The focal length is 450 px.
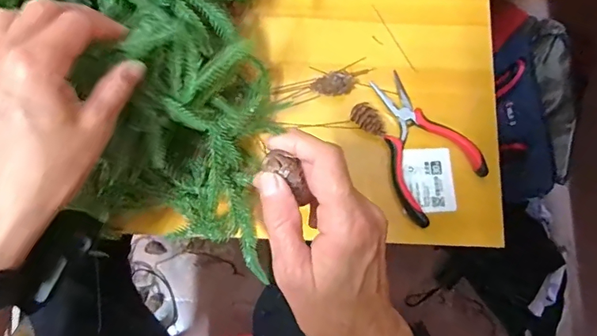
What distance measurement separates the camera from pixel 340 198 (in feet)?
0.80

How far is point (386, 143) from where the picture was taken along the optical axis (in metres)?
0.42

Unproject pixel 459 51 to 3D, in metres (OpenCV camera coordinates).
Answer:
(0.158, -0.114, 0.442)

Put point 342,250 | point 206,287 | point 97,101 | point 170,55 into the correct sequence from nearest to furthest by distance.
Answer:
point 342,250 < point 97,101 < point 170,55 < point 206,287

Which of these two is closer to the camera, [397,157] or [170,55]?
[170,55]

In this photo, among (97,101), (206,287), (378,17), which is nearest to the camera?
(97,101)

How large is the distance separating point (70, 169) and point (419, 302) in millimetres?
793

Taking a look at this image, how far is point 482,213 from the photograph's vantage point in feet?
1.34

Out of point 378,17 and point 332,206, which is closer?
point 332,206

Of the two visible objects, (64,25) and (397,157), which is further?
(397,157)

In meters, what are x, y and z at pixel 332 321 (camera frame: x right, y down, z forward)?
(0.019, 0.086, 0.251)

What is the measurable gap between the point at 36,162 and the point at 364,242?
181 millimetres

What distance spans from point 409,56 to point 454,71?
0.150ft

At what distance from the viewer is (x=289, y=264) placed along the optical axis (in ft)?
0.81

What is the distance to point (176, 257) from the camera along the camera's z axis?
2.902ft

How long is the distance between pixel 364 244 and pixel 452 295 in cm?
73.2

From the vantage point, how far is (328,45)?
17.70 inches

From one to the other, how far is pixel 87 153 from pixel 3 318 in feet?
0.36

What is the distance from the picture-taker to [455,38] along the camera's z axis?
0.45 metres

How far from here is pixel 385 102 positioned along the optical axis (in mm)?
429

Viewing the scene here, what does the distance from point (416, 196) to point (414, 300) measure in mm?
554

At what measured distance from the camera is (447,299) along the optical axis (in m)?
0.90

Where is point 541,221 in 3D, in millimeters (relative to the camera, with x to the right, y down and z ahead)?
(472, 104, 871)
